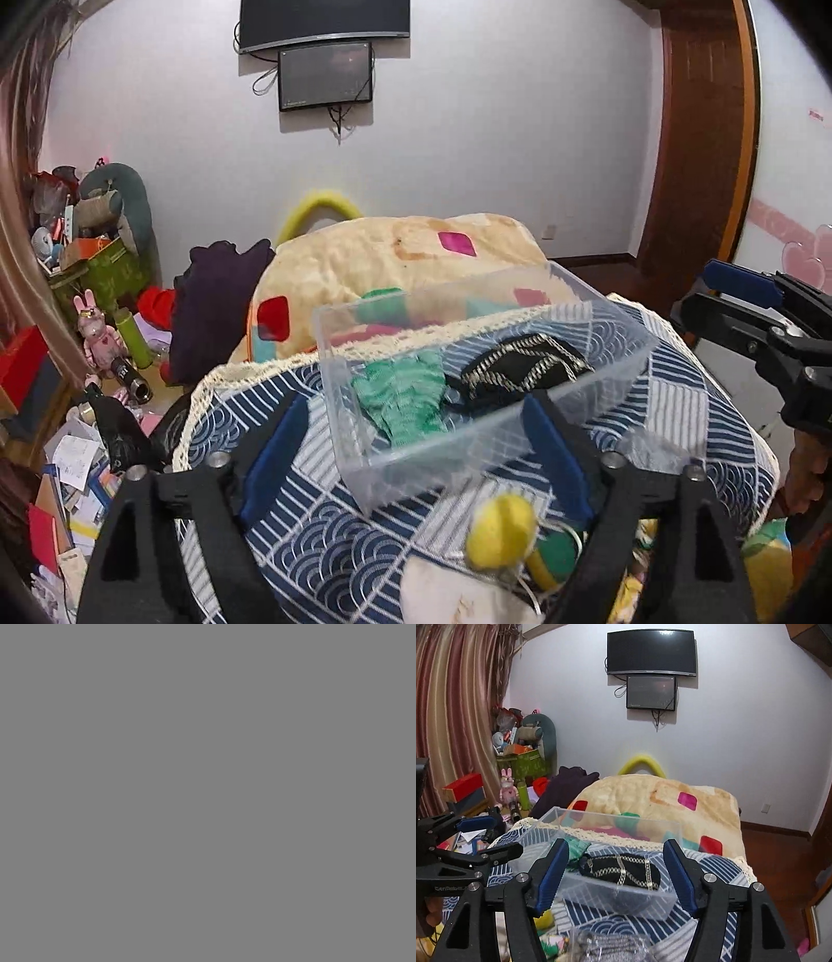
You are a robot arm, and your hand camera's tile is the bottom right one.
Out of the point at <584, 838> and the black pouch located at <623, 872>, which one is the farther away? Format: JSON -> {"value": "point at <584, 838>"}
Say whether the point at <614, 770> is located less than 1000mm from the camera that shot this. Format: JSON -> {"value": false}
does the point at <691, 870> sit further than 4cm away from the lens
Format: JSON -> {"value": true}
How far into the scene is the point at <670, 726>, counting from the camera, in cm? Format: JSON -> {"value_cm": 135.6}
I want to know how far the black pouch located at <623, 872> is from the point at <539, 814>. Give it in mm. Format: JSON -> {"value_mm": 643}
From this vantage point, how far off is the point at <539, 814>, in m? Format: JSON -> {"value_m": 0.744}
